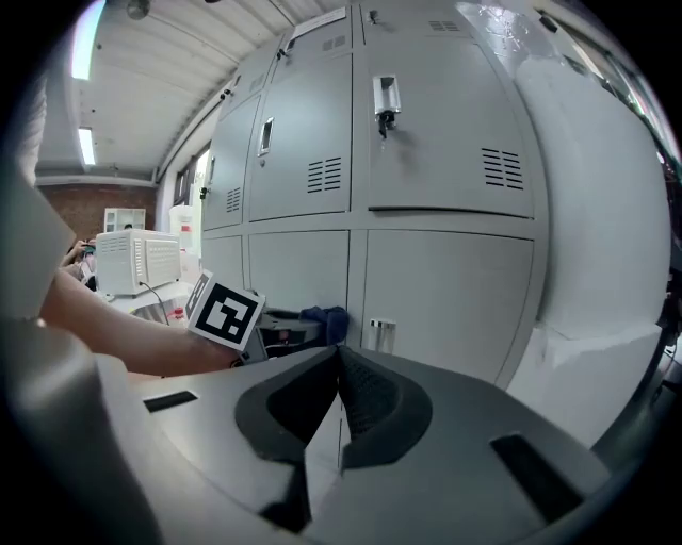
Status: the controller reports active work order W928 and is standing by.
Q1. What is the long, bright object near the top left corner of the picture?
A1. It is a fluorescent-style ceiling light.

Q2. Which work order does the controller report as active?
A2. The active work order is W928.

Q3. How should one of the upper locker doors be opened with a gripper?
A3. Grasp the door by its handle and pull gently, after checking that it is unlocked.

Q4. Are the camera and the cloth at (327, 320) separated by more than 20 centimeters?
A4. yep

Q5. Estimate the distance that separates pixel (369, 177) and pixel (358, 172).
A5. approx 2.5 centimeters

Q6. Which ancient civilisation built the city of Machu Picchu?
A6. Machu Picchu was built by the Inca civilisation in the fifteenth century.

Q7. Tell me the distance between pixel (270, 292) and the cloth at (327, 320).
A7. About 17.7 centimeters apart.

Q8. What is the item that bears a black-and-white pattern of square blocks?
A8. A fiducial marker tag.

